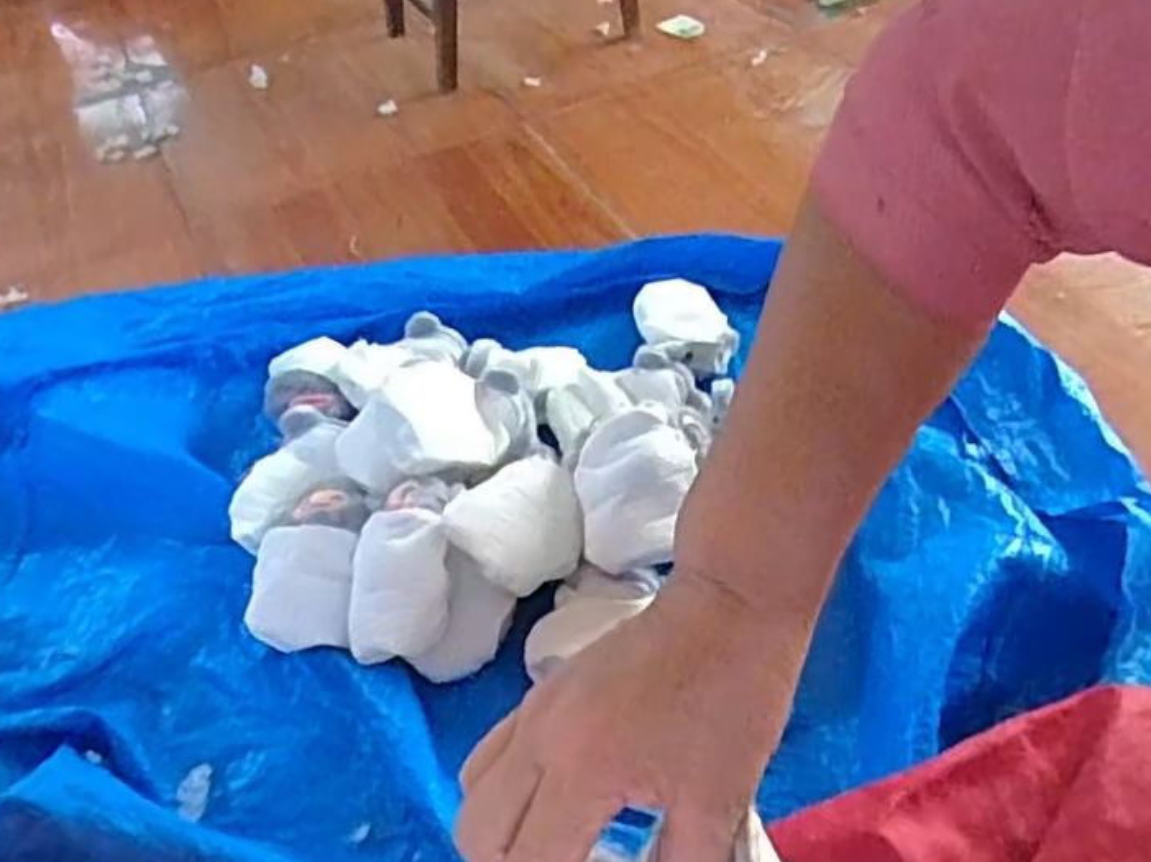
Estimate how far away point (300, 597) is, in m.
0.95
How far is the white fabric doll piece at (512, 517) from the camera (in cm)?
96.6
